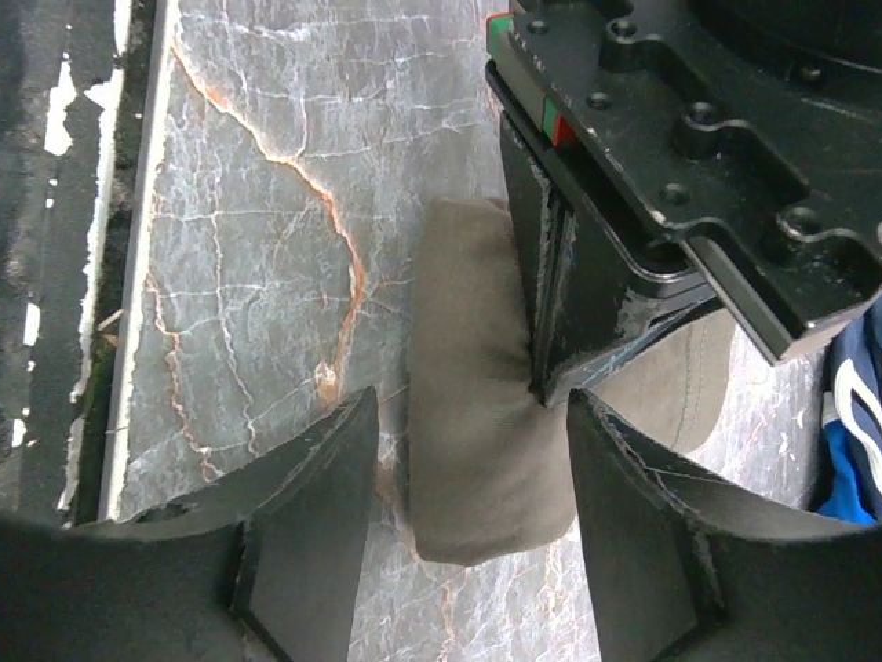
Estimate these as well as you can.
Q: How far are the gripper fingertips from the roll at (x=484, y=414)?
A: Approximately 0.5 in
